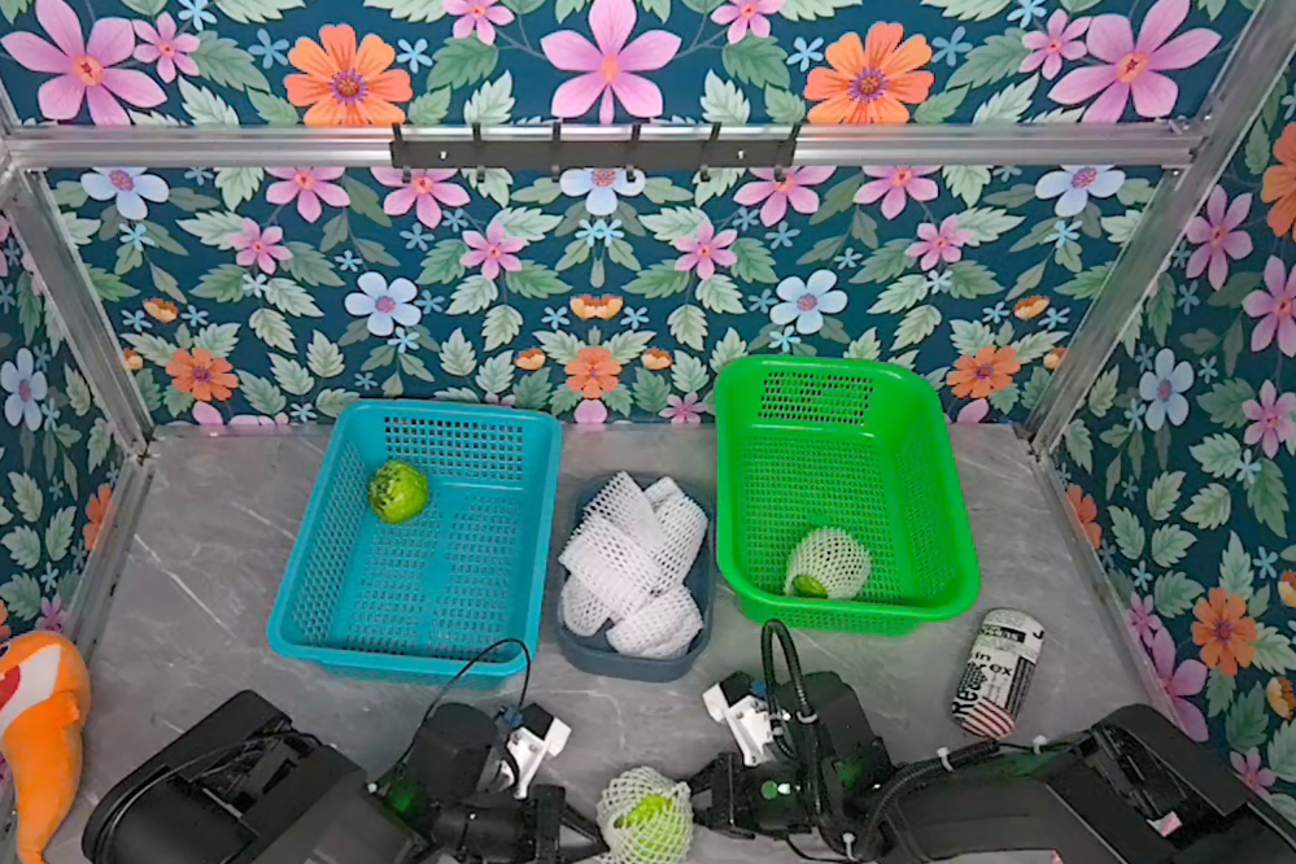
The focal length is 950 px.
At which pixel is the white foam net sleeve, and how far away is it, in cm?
(843, 564), 99.9 cm
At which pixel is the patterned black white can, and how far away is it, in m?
(1003, 645), 0.990 m
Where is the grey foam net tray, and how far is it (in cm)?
(699, 580), 104.1 cm
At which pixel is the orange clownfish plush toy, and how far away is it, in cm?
(35, 692), 90.3 cm
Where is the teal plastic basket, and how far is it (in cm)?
(462, 587), 106.6 cm
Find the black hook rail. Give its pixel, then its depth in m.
(405, 153), 0.923 m
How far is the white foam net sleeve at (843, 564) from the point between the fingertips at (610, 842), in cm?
37.7
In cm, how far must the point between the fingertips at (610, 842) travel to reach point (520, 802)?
10.4
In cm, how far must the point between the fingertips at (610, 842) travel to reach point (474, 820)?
15.0
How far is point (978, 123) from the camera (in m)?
0.946
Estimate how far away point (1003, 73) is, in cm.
90.8
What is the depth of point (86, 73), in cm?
90.4
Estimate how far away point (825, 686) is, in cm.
77.9
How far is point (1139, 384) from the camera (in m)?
1.088
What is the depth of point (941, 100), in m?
0.928
